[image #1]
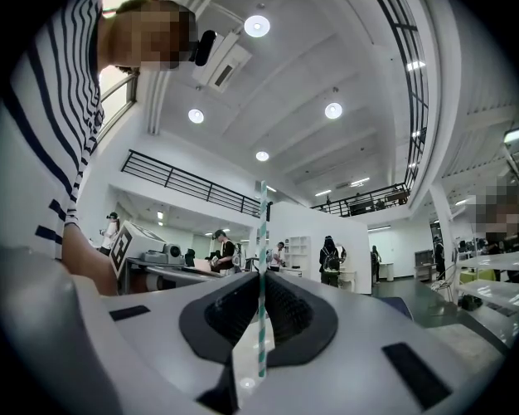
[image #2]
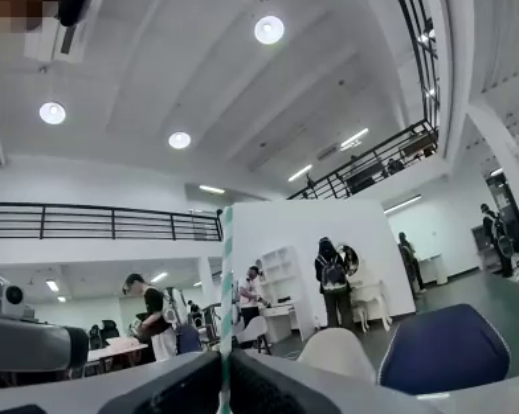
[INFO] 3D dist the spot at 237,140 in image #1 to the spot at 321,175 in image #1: 4.73 meters.
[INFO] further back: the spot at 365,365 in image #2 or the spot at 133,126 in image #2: The spot at 133,126 in image #2.
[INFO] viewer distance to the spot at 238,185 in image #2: 6.77 meters.
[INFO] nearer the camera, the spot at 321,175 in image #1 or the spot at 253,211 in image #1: The spot at 253,211 in image #1.
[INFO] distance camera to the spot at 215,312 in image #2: 3.54 meters.
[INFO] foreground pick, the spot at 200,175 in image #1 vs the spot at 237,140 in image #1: The spot at 200,175 in image #1.
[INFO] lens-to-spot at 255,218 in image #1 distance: 5.34 meters.
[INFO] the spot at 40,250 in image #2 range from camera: 2.34 meters.
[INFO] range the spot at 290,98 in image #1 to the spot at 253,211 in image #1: 4.58 meters.
